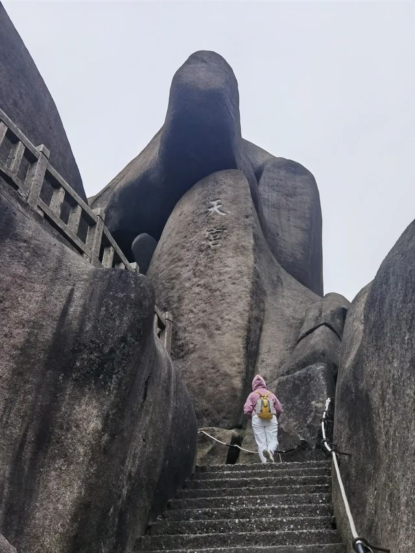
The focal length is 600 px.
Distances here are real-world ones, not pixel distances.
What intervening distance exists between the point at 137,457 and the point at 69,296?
169cm

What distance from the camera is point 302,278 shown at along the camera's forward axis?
1666 centimetres

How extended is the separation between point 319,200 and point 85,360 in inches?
618

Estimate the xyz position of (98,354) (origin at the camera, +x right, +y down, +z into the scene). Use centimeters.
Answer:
(-101, 72, 554)

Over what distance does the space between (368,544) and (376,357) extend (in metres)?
1.51

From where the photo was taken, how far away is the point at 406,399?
12.4 feet

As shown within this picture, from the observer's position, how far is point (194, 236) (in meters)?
14.1

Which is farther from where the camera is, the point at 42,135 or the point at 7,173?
the point at 42,135

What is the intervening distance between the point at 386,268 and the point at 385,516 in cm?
183

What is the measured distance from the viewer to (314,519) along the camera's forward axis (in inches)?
205

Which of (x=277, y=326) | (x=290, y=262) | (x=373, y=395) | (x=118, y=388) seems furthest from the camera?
(x=290, y=262)

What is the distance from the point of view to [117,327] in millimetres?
5723

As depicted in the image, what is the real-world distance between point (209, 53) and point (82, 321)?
12.2 m

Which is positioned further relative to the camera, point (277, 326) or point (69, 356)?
point (277, 326)

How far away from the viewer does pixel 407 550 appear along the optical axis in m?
3.32

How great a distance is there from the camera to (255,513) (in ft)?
18.2

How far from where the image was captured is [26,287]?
580cm

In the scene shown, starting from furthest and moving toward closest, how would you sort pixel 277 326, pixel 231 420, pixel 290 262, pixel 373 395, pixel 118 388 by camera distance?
pixel 290 262
pixel 277 326
pixel 231 420
pixel 118 388
pixel 373 395

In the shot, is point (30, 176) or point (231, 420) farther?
point (231, 420)

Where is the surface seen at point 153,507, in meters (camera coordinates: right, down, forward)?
(-0.54, 2.30, 5.95)

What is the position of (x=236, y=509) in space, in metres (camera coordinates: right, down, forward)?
(0.27, 2.20, 5.63)

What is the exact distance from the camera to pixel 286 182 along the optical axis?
19.2 m

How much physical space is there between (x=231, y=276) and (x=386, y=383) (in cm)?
866
